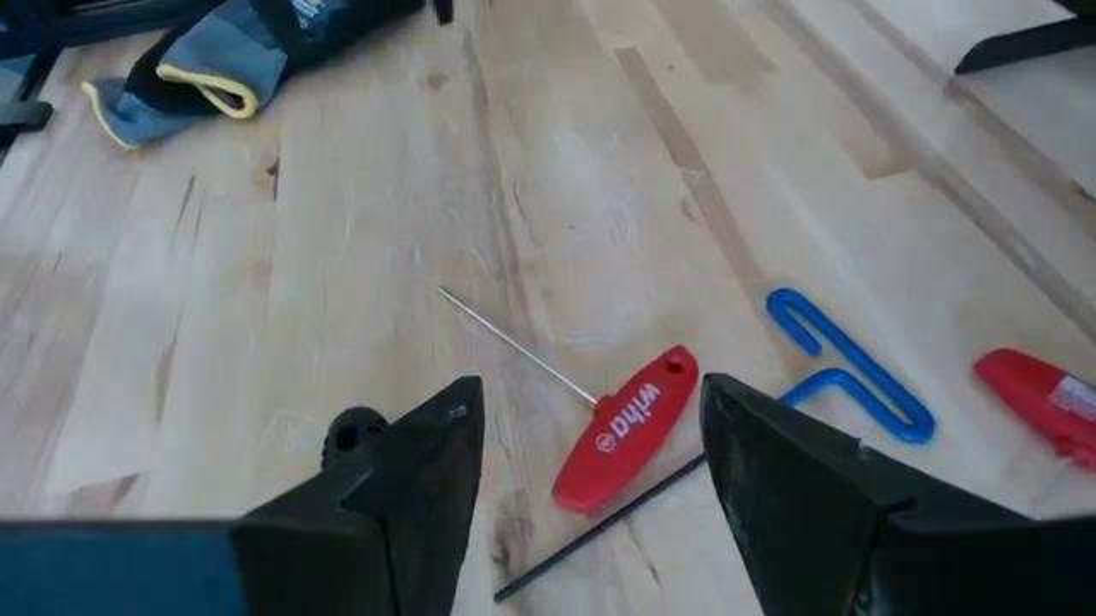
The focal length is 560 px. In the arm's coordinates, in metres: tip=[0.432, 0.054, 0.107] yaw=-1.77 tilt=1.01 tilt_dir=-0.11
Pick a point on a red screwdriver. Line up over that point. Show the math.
Red screwdriver: pixel (625, 426)
Going straight down, the gripper lands at: (616, 538)
Offset right in the picture ~ 0.006 m
Offset up in the picture ~ 0.035 m
Picture right, in the arm's axes = (cos(yaw), sin(yaw)) = (cos(-1.77), sin(-1.77)) = (-0.198, -0.980)
Picture up, in the arm's axes = (-sin(yaw), cos(yaw)) = (0.980, -0.198)
Move = offset right * picture right + offset up * picture up = 0.006 * (-0.198, -0.980) + 0.035 * (0.980, -0.198) = (0.033, -0.013) m
New position = tip + move = (0.432, 0.054) + (0.033, -0.013) = (0.465, 0.041) m
Distance to move = sqrt(0.033**2 + (-0.013)**2) = 0.035 m
Already lined up (within 0.02 m)? 0.035 >= 0.02, so no
